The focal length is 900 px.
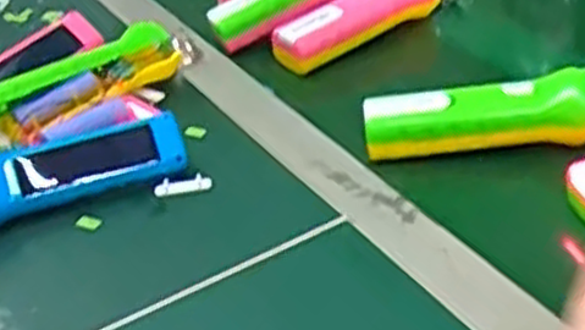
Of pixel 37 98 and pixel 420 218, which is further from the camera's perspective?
pixel 37 98

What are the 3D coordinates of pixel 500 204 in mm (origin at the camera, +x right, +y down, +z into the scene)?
(139, 26, 604)

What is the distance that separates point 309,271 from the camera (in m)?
0.529

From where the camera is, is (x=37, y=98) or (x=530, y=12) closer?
(x=37, y=98)

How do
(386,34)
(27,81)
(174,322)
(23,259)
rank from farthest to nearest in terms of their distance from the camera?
(386,34)
(27,81)
(23,259)
(174,322)

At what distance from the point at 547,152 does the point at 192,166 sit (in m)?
0.240

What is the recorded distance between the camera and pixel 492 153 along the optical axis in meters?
0.612

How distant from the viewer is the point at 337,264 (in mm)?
529

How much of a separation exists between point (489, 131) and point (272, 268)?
6.98 inches

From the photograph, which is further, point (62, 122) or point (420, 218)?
point (62, 122)

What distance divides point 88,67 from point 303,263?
0.788 feet

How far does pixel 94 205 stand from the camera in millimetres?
590

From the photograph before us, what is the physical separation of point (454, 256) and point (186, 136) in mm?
211

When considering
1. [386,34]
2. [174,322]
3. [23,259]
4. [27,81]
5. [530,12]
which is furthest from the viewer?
[530,12]

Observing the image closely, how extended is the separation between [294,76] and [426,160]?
154 millimetres

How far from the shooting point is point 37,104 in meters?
0.639

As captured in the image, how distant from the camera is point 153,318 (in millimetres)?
510

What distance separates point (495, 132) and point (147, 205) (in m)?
0.237

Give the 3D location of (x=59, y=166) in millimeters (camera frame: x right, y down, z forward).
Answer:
(-154, 1, 591)

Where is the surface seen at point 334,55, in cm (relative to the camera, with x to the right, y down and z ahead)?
(3.3, -8.7, 71.3)

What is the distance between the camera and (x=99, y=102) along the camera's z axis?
0.650 metres

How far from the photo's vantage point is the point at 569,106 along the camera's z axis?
0.586 metres

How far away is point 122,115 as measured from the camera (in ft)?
2.093
